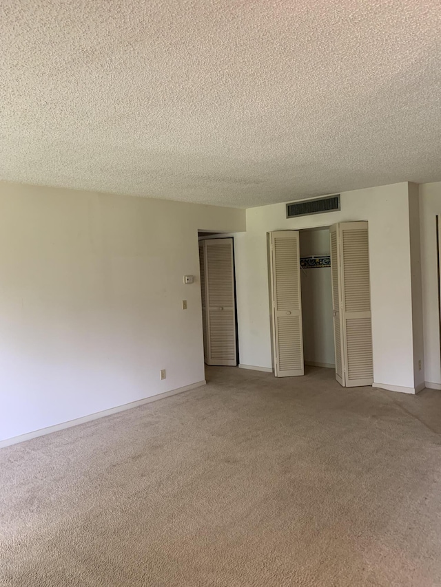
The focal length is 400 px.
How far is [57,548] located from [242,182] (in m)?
3.44

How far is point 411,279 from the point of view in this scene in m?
4.58

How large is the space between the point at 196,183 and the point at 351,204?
206 cm

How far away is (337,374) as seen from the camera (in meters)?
5.32

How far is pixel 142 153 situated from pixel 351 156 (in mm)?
1754

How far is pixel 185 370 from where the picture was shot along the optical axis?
17.1ft

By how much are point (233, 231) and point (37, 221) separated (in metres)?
2.85

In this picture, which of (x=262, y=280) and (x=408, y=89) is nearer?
(x=408, y=89)

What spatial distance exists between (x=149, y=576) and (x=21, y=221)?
3133 mm

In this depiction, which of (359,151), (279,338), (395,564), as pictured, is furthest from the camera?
(279,338)

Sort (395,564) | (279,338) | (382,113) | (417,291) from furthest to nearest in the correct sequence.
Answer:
1. (279,338)
2. (417,291)
3. (382,113)
4. (395,564)

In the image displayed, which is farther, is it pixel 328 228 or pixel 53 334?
pixel 328 228

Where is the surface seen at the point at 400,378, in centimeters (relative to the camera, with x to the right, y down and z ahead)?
(211, 100, 472)

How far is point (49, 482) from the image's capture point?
3002mm

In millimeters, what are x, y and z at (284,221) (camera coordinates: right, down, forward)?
(909, -1011, 5691)

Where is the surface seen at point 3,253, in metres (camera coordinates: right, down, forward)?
(-1.97, -0.36, 3.68)

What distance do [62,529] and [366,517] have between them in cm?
181

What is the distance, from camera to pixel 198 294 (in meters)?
5.38

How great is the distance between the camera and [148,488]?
284 centimetres

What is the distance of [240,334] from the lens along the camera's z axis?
633cm

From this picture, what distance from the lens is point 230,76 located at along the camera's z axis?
1937mm

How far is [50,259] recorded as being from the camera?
399 cm
